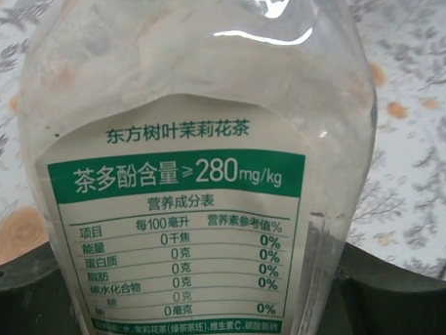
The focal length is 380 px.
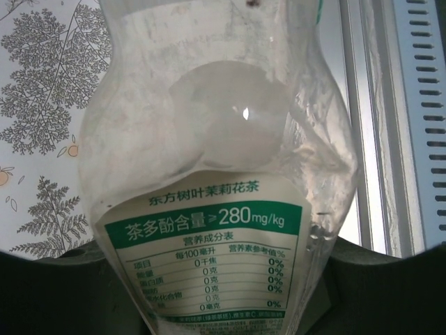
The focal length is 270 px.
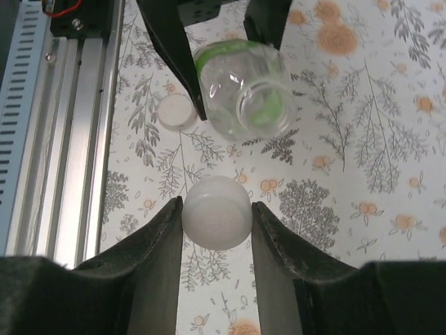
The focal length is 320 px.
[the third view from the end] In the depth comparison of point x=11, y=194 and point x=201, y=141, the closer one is point x=201, y=141.
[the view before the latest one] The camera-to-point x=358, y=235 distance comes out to 20.0 cm.
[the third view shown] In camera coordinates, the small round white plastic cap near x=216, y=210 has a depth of 13.5 cm.
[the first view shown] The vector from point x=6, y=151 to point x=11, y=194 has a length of 4.5 cm.
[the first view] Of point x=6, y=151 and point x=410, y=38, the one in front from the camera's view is point x=6, y=151.
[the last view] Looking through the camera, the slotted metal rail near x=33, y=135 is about 34.4 cm away.
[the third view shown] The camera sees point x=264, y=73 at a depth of 19.7 cm.
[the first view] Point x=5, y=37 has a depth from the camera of 40.8 cm.
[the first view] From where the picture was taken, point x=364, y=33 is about 45.7 cm away.
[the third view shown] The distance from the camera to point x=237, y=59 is 20.2 cm.
